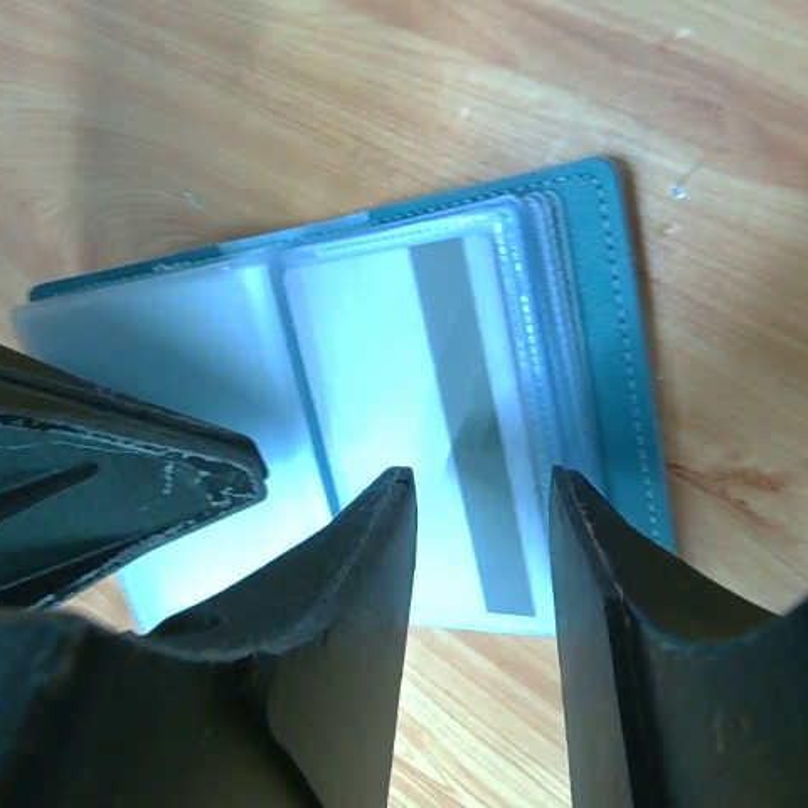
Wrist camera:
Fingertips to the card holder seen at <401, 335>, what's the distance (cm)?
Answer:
3.5 cm.
